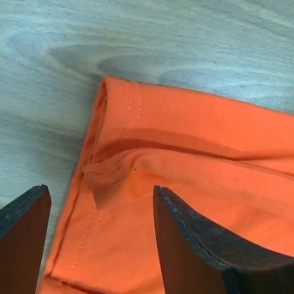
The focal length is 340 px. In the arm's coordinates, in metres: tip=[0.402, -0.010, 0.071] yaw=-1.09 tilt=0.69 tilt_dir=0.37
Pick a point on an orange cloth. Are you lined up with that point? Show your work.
Orange cloth: at (223, 143)
Going straight down, the gripper lands at: (96, 170)
Offset right in the image ≈ 0.077 m
Offset up in the image ≈ 0.013 m
Image right, in the arm's axes = (cos(yaw), sin(yaw)) = (cos(-1.09), sin(-1.09)) = (0.462, -0.887)
Image up, in the arm's axes = (-sin(yaw), cos(yaw)) = (0.887, 0.462)
Move = offset right × image right + offset up × image up = 0.077 × (0.462, -0.887) + 0.013 × (0.887, 0.462) = (0.047, -0.062) m
New position = tip + move = (0.402, -0.010) + (0.047, -0.062) = (0.449, -0.072) m
Distance to move = √(0.047² + (-0.062)²) = 0.078 m
Lined up (within 0.02 m)? 0.078 ≥ 0.02, so no
